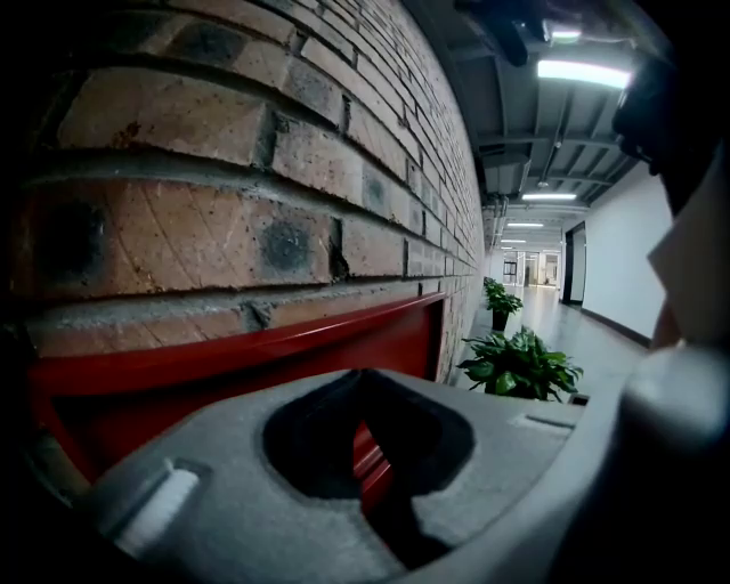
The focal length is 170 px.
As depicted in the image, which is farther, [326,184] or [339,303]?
[339,303]

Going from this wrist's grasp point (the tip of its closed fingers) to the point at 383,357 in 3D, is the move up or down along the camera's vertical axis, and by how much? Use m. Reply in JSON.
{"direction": "down", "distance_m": 0.025}

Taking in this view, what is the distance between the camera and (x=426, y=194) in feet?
0.891

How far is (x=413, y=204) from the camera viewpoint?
0.232 meters

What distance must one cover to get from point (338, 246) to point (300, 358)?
89mm

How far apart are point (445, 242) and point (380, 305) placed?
312 mm

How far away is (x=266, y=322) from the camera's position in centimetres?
9.0

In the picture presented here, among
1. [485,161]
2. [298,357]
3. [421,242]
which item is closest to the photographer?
[298,357]

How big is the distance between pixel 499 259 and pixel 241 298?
19.312 ft

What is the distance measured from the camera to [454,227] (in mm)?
503

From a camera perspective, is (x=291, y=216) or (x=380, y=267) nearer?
(x=291, y=216)

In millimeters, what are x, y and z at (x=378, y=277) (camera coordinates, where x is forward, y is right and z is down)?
(180, 13, -12)

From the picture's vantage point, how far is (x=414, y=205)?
0.237 m

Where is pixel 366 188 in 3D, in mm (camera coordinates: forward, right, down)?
(147, 1, -94)

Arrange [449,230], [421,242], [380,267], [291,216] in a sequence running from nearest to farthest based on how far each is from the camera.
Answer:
1. [291,216]
2. [380,267]
3. [421,242]
4. [449,230]

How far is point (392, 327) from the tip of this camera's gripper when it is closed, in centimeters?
9.5

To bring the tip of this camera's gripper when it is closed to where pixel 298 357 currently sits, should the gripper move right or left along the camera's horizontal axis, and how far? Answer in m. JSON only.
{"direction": "left", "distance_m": 0.058}

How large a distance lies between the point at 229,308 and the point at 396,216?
0.613 feet

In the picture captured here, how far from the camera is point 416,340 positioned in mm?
267

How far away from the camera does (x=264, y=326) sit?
8.9cm

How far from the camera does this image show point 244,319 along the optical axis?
0.261ft

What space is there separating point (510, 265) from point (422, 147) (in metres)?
5.664

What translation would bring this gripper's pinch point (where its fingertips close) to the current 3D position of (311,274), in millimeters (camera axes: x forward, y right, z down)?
(2, -44, -64)

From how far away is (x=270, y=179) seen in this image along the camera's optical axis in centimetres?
8.1

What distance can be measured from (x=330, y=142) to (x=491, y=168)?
3.370 meters

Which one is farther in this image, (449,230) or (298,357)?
(449,230)

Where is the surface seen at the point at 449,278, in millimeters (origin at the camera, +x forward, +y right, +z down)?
(483, 252, -32)
